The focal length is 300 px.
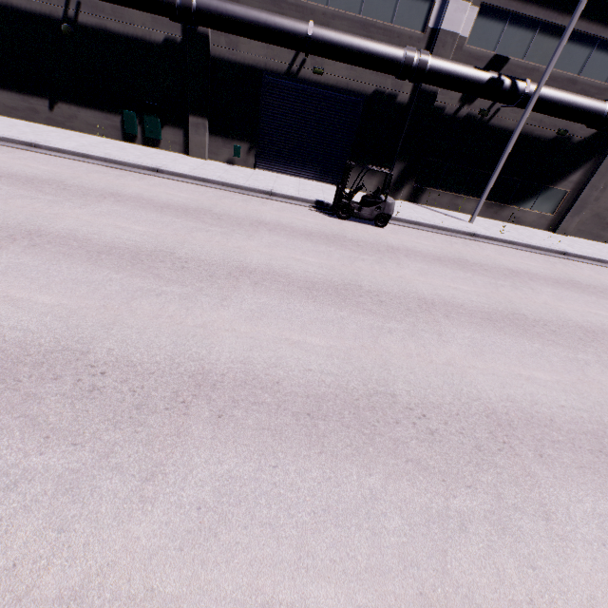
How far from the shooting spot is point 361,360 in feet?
19.1

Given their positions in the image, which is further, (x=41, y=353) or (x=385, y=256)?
(x=385, y=256)

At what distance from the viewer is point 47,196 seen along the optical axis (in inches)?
362

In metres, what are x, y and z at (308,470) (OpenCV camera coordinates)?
(0.05, 2.12, 3.86)

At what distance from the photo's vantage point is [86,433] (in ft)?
12.2

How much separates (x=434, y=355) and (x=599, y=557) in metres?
3.46

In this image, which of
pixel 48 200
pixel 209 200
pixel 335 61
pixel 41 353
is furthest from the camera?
pixel 335 61

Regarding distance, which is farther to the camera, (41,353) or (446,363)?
(446,363)

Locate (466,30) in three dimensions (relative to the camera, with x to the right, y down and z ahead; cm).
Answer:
(736, -1235, 1374)

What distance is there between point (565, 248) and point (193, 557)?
20.5 meters

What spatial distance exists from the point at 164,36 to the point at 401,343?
676 inches

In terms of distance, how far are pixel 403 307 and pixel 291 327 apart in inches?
129

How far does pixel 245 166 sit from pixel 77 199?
9379 millimetres

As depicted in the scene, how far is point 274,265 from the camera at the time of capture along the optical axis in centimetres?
838

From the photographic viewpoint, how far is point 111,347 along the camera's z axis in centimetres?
489

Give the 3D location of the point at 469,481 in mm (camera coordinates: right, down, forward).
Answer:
(2281, 2438, 4184)

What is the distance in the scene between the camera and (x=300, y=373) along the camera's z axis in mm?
5219

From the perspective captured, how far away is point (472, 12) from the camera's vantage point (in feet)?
44.0

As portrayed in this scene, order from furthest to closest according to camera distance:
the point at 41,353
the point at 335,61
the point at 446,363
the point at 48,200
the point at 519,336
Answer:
1. the point at 335,61
2. the point at 48,200
3. the point at 519,336
4. the point at 446,363
5. the point at 41,353

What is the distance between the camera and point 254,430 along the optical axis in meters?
4.17

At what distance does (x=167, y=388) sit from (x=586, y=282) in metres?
16.2

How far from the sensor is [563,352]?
755cm

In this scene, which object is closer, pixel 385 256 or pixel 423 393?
pixel 423 393
